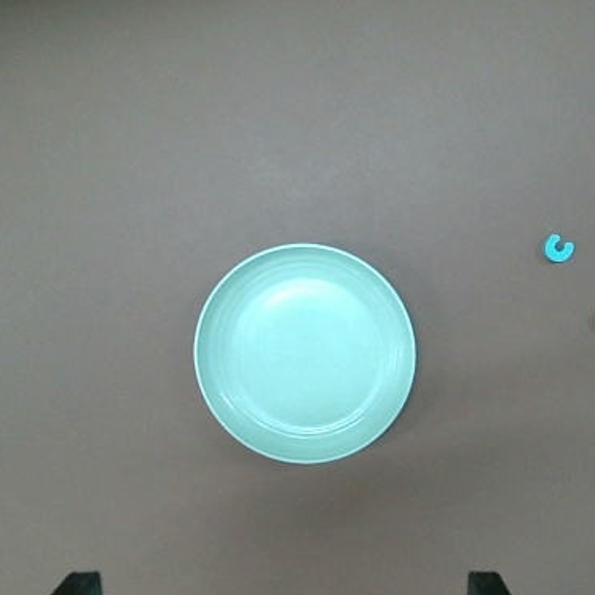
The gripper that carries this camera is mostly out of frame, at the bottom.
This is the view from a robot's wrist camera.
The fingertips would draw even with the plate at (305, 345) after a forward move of 41 centimeters.
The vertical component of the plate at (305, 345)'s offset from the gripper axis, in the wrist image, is 3 centimeters up.
